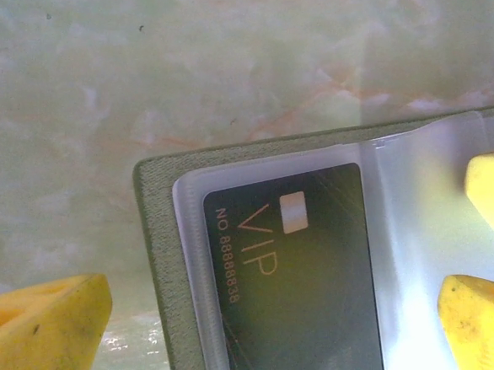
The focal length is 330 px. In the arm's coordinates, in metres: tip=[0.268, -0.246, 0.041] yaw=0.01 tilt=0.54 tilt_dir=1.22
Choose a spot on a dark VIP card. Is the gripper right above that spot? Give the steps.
Dark VIP card: pixel (295, 285)
Spot straight below the gripper: (268, 262)
Offset right in the picture ≈ 0.009 m
Offset up in the picture ≈ -0.008 m
Picture right, in the arm's axes = (cos(yaw), sin(yaw)) = (cos(0.01), sin(0.01)) = (1.000, 0.010)
Picture up, in the arm's axes = (-sin(yaw), cos(yaw)) = (-0.010, 1.000)
Move = offset right · picture right + offset up · picture up = 0.009 · (1.000, 0.010) + (-0.008) · (-0.010, 1.000) = (0.009, -0.008) m
Target = tip + move = (0.268, -0.246) + (0.009, -0.008) = (0.277, -0.254) m
Length of the move = √(0.009² + (-0.008)²) = 0.012 m
Lined up (within 0.02 m)? 0.012 < 0.02, so yes
